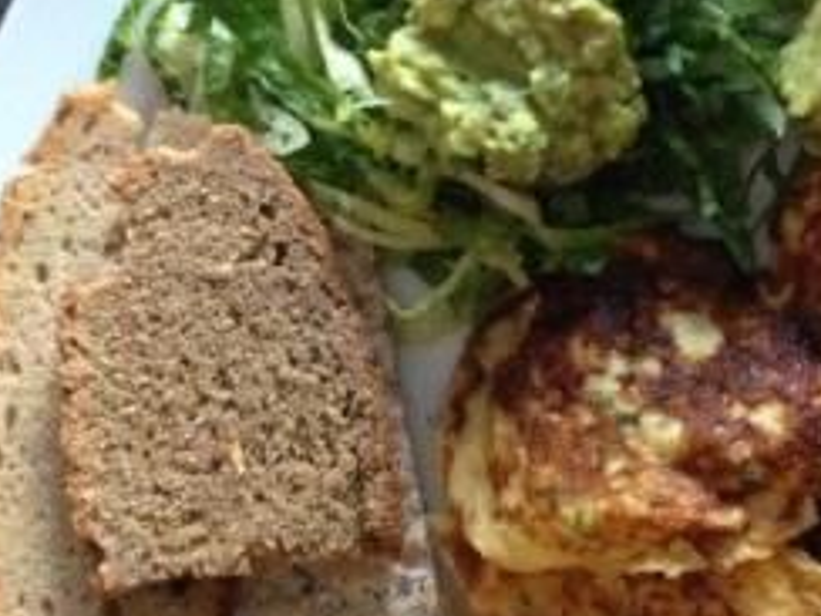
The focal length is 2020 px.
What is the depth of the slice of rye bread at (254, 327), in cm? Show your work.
Edge pixels: (230, 123), (230, 580)
Actual size ≈ 8.4 cm
Size in pixels = 580 − 123 = 457 px
Depth = focal length × actual size ÷ size in pixels = 2020 × 8.4 ÷ 457 = 37.1 cm
